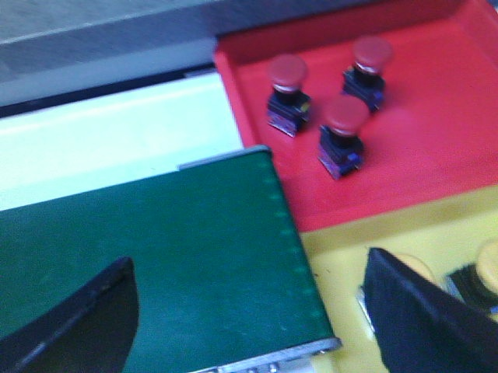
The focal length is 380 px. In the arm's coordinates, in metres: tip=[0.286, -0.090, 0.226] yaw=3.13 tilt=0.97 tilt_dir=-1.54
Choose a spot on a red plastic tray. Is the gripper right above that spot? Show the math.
Red plastic tray: at (431, 140)
Spot straight below the gripper: (272, 365)
Gap right in the image ≈ 0.170 m
Gap up in the image ≈ 0.215 m
Image right, in the arm's axes = (cos(yaw), sin(yaw)) = (cos(3.13), sin(3.13)) = (-1.000, 0.012)
Image up, in the arm's axes = (-sin(yaw), cos(yaw)) = (-0.012, -1.000)
Move = gap right × image right + gap up × image up = 0.170 × (-1.000, 0.012) + 0.215 × (-0.012, -1.000) = (-0.173, -0.213) m
Target = tip + move = (0.286, -0.090) + (-0.173, -0.213) = (0.113, -0.303) m
Length of the move = √((-0.173)² + (-0.213)²) = 0.274 m
Lined up (within 0.02 m)? 0.274 ≥ 0.02, so no
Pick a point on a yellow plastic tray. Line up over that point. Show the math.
Yellow plastic tray: at (443, 232)
Spot straight below the gripper: (272, 365)
Gap right in the image ≈ 0.155 m
Gap up in the image ≈ 0.115 m
Image right, in the arm's axes = (cos(yaw), sin(yaw)) = (cos(3.13), sin(3.13)) = (-1.000, 0.012)
Image up, in the arm's axes = (-sin(yaw), cos(yaw)) = (-0.012, -1.000)
Move = gap right × image right + gap up × image up = 0.155 × (-1.000, 0.012) + 0.115 × (-0.012, -1.000) = (-0.156, -0.113) m
Target = tip + move = (0.286, -0.090) + (-0.156, -0.113) = (0.130, -0.203) m
Length of the move = √((-0.156)² + (-0.113)²) = 0.193 m
Lined up before the move (within 0.02 m)? 0.193 ≥ 0.02, so no
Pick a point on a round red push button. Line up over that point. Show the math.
Round red push button: at (346, 113)
Spot straight below the gripper: (272, 365)
Gap right in the image ≈ 0.071 m
Gap up in the image ≈ 0.187 m
Image right, in the arm's axes = (cos(yaw), sin(yaw)) = (cos(3.13), sin(3.13)) = (-1.000, 0.012)
Image up, in the arm's axes = (-sin(yaw), cos(yaw)) = (-0.012, -1.000)
Move = gap right × image right + gap up × image up = 0.071 × (-1.000, 0.012) + 0.187 × (-0.012, -1.000) = (-0.073, -0.186) m
Target = tip + move = (0.286, -0.090) + (-0.073, -0.186) = (0.213, -0.276) m
Length of the move = √((-0.073)² + (-0.186)²) = 0.200 m
Lined up before the move (within 0.02 m)? 0.200 ≥ 0.02, so no
